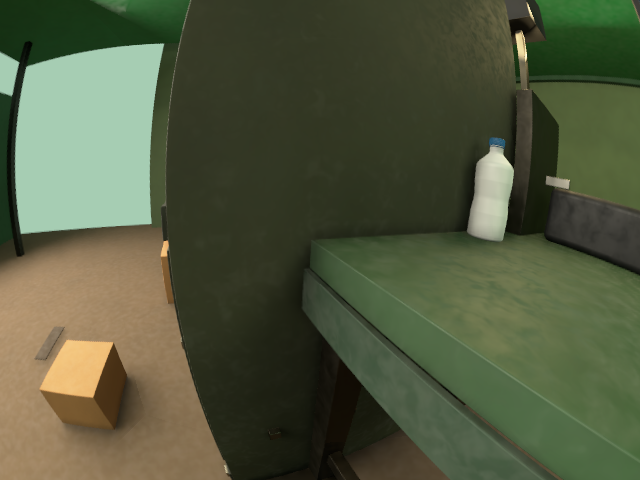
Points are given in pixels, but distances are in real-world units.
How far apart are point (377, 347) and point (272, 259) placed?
0.218m

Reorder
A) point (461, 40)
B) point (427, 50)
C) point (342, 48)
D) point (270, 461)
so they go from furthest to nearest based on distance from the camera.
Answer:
point (270, 461) → point (461, 40) → point (427, 50) → point (342, 48)

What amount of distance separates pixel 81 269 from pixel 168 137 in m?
2.827

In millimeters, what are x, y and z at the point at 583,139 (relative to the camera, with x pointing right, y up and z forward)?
(3554, 1356, 1968)

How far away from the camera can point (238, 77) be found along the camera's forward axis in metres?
0.300

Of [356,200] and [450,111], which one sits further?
[450,111]

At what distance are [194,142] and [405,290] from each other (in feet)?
1.057

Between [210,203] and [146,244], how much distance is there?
326.7cm

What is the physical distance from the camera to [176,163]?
0.987 feet

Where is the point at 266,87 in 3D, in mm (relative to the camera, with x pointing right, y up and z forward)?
(-77, 220, 321)

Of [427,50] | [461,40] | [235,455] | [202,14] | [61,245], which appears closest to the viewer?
[202,14]

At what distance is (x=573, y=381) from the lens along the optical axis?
4.03 inches

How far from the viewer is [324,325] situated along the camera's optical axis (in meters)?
0.371

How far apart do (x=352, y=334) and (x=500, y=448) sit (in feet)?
0.702

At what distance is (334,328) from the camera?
34.2 centimetres

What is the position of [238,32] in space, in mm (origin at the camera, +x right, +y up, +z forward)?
(-118, 300, 275)

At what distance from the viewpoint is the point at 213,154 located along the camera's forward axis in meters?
0.320

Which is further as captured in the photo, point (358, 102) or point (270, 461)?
point (270, 461)

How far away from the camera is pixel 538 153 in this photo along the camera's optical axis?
1.975 feet

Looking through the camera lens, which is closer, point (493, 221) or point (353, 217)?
point (353, 217)

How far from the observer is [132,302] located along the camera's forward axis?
1566mm

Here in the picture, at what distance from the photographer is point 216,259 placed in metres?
0.362

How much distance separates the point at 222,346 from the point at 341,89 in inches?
18.85
